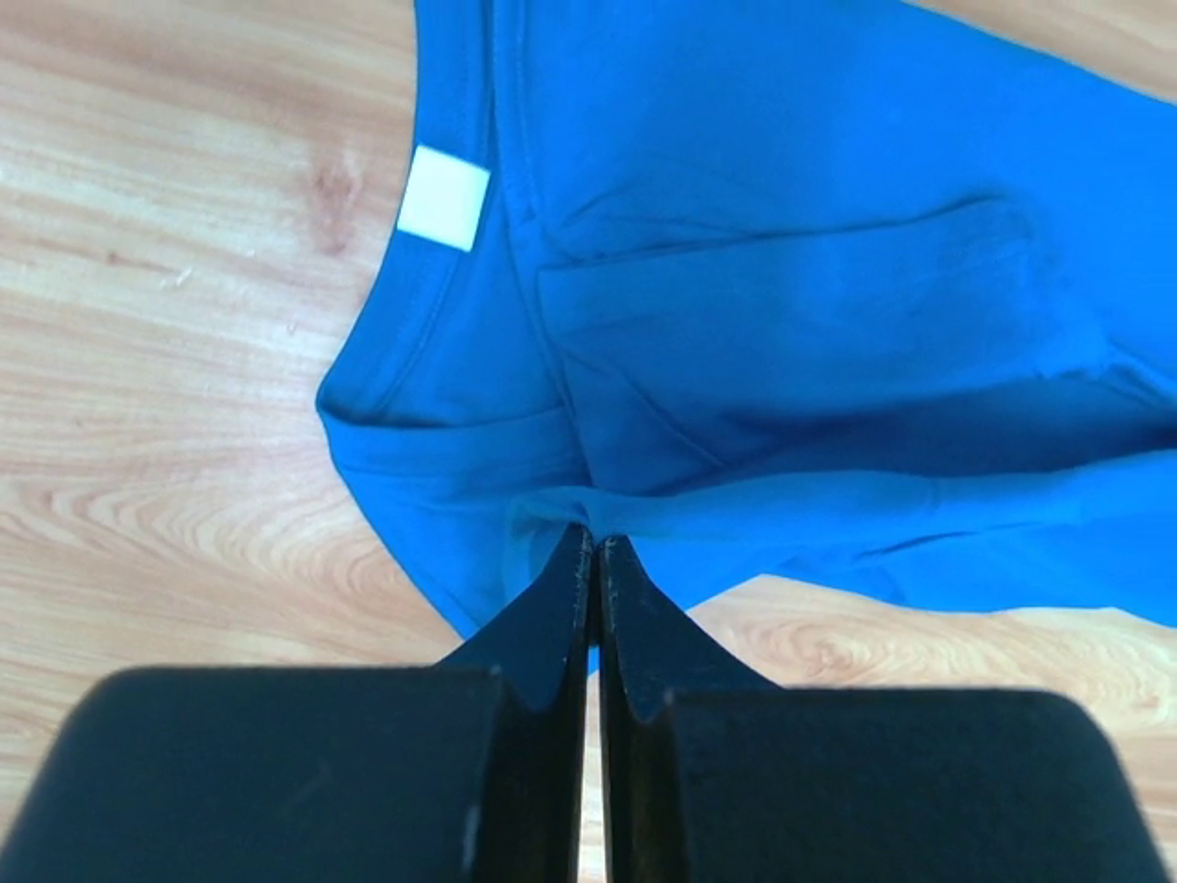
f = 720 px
**Between the white label at x=447, y=184 and the blue cloth at x=811, y=302, how far is it in inches? Answer in a sentence.**
The real-world distance between the blue cloth at x=811, y=302 and the white label at x=447, y=184 is approximately 5.0 inches.

**the white label at x=447, y=184, width
[inches] Answer in a sentence.**
Width-wise, the white label at x=447, y=184 comes in at 1.0 inches.

**Compute the depth of the white label at x=447, y=184 in camera coordinates. [inches] Answer in a sentence.**
Along the camera's viewing axis, the white label at x=447, y=184 is 8.8 inches out.

